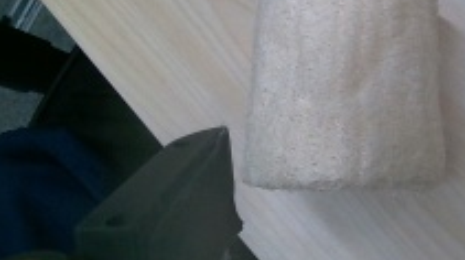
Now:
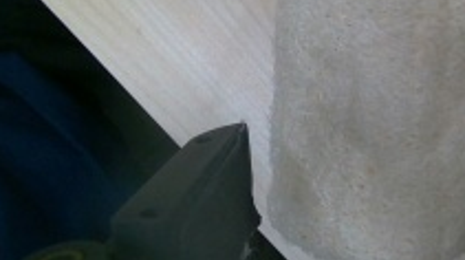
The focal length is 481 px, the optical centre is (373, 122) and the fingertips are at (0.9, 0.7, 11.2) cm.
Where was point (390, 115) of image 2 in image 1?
[322, 69]
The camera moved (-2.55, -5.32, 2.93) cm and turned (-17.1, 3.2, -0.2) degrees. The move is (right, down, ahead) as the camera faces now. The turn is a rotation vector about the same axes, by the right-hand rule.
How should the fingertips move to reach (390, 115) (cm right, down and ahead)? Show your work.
Same point in image 1: (322, 69)
Lens distortion: small
With the camera's turn undone = (322, 69) rotated by (17.1, -3.2, 0.2) degrees = (289, -87)
Disparity in y = -87 − 115 = -202 px
Pixels from centre = -87 − 122 = -209 px
Depth = (focal length × move down − pixels from centre × move ahead) ÷ disparity = (481 × (-5.32) − (-209) × 2.93) ÷ (-202) = (-2558.92 − (-612.37)) ÷ (-202) = -1946.55 ÷ (-202) = 9.6 cm
Right of the camera = (x − centre x) × depth ÷ focal length = (390 − 373) × 9.6 ÷ 481 = 0.3 cm
Down from the camera = (y − centre y) × depth ÷ focal length = (115 − 122) × 9.6 ÷ 481 = -0.1 cm
From the fingertips = (right, down, depth) − fingertips = (0.3, -0.1, 9.6) − (0.9, 0.7, 11.2) = (-0.6, -0.8, -1.6) cm
If I closed now, would that point be between the fingertips? maybe
